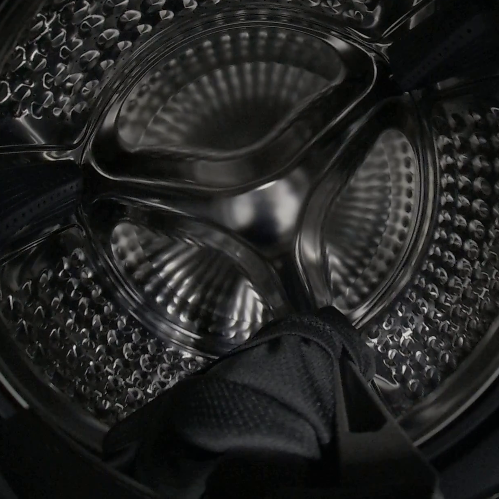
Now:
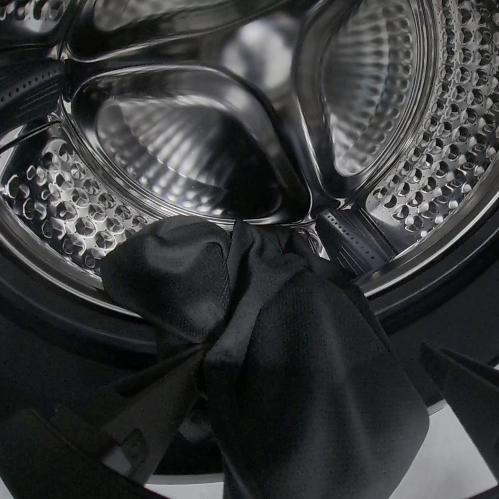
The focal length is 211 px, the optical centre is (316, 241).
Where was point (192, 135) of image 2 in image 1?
[199, 274]
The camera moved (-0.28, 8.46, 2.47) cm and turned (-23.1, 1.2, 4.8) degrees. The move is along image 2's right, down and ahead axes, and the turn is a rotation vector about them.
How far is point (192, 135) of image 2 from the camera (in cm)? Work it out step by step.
Same point in image 1: (199, 274)
Lens distortion: too large to triangulate
Depth ≈ 22.2 cm
